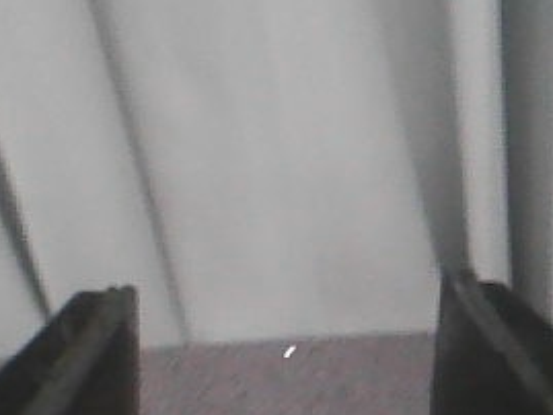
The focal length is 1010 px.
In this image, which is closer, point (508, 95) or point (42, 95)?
point (42, 95)

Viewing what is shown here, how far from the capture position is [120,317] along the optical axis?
0.112m

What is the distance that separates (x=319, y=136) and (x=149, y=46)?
0.402 ft

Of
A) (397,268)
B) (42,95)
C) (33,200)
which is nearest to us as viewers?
(42,95)

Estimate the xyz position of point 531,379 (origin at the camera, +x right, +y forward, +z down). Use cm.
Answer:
(2.3, 9.4, 1.5)

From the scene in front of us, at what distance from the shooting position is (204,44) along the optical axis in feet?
2.050

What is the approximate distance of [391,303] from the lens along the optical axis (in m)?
0.724

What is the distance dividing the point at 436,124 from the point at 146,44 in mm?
197

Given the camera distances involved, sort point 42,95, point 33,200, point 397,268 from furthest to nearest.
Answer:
point 397,268 → point 33,200 → point 42,95

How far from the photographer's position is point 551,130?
2.221 feet

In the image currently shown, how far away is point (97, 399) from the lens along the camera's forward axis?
101 millimetres

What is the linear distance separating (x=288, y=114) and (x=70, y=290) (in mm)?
199

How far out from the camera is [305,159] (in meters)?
0.651

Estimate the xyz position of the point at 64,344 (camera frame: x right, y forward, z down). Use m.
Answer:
(-0.021, 0.102, 0.013)

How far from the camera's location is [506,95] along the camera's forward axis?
2.184 ft

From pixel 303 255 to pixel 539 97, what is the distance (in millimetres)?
192

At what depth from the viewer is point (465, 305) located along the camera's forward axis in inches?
4.43

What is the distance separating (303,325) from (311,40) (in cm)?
23.0

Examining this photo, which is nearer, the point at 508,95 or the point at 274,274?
the point at 508,95

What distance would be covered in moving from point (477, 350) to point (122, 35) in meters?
0.546

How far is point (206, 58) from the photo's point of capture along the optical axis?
0.630 m

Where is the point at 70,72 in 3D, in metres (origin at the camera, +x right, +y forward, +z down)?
(-0.124, 0.603, -0.081)
